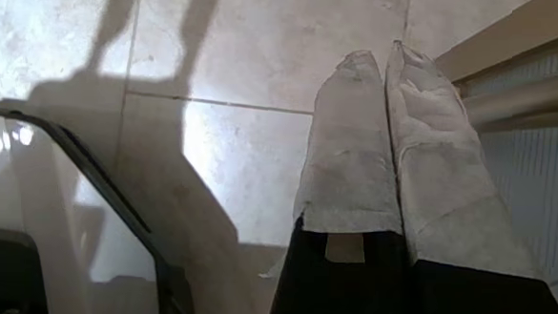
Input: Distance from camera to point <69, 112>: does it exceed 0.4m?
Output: Yes.
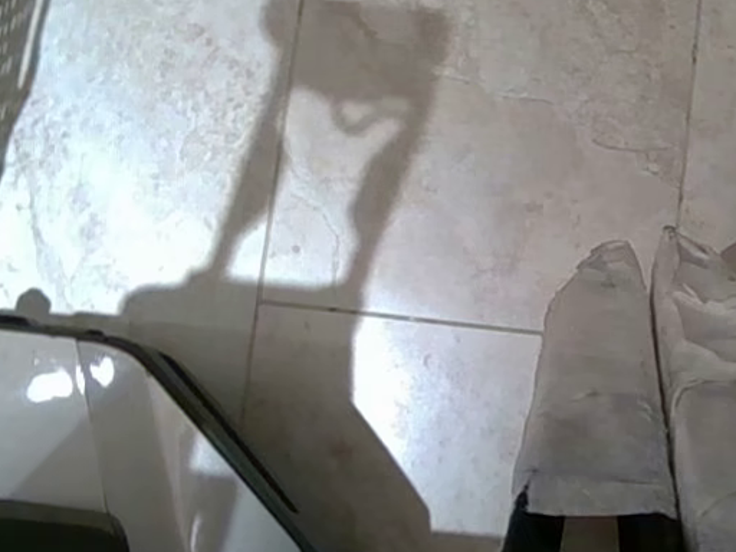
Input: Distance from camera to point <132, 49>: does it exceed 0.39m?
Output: Yes.
